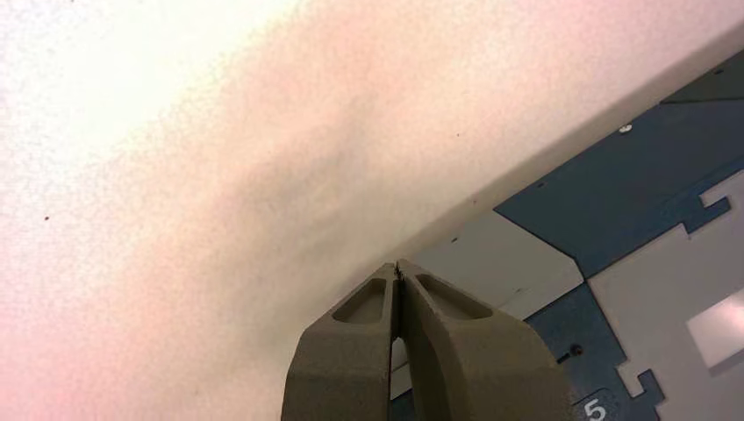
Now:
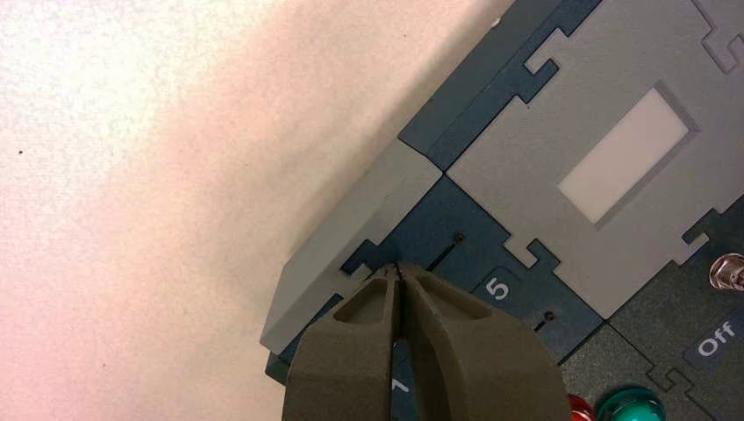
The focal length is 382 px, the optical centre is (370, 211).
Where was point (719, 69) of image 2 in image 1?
out of view
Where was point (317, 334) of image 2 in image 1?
on the gripper
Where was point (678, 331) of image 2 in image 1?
out of view
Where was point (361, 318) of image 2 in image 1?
on the gripper
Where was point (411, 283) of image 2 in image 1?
on the gripper
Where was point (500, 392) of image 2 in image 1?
on the gripper
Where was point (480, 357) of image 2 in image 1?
on the gripper
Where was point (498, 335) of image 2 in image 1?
on the gripper
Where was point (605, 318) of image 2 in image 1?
out of view
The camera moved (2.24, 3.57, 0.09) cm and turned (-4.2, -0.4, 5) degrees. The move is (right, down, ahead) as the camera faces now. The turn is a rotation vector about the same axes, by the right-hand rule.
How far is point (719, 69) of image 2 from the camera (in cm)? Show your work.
Match in image 1: out of view, so can't triangulate
Depth ≈ 14.2 cm
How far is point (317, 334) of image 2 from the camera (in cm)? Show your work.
Match in image 1: it moves with the camera, so can't triangulate
Depth ≈ 8.3 cm
